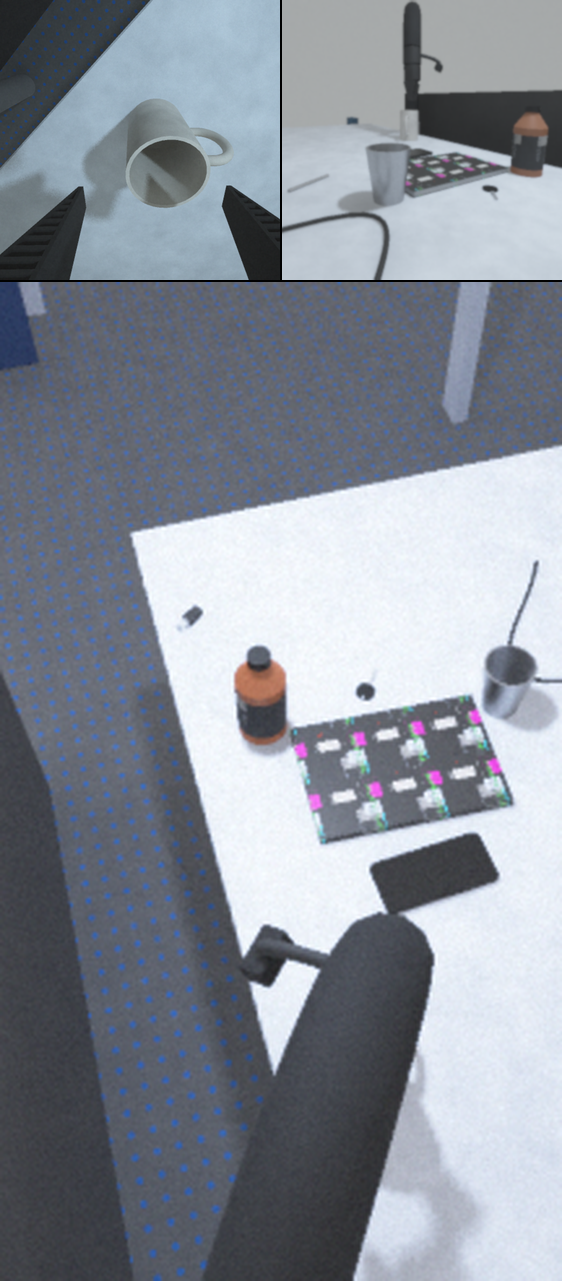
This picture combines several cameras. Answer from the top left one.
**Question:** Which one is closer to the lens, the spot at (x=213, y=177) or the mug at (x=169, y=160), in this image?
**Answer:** The mug at (x=169, y=160).

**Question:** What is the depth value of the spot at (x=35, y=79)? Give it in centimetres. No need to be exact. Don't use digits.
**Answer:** Eighty-six centimetres.

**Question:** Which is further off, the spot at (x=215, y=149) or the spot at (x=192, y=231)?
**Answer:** The spot at (x=192, y=231).

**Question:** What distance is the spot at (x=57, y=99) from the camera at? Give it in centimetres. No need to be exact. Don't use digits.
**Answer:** Eighty-nine centimetres.

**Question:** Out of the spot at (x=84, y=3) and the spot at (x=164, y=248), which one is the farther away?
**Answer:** The spot at (x=84, y=3).

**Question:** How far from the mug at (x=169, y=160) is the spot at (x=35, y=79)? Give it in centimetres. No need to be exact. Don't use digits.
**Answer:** Eighty centimetres.

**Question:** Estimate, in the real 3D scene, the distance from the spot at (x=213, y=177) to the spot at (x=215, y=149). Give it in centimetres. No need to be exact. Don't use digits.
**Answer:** Five centimetres.

